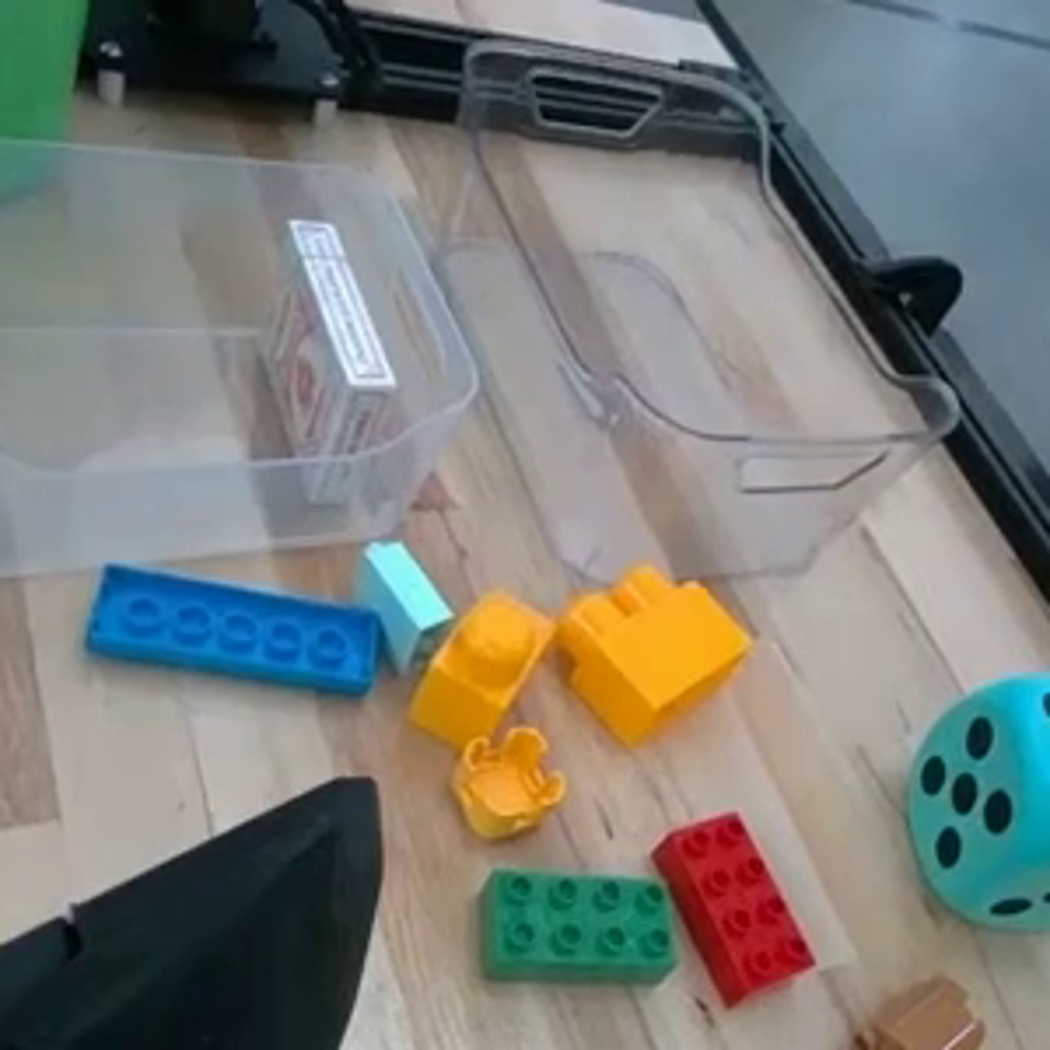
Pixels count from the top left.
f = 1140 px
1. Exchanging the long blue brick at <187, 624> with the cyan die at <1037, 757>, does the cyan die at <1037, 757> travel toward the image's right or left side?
left
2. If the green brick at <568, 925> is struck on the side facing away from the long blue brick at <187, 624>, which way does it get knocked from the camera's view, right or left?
left
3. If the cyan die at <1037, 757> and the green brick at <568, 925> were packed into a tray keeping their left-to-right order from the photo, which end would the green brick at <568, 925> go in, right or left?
left
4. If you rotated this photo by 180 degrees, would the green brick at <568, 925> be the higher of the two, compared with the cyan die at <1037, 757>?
yes
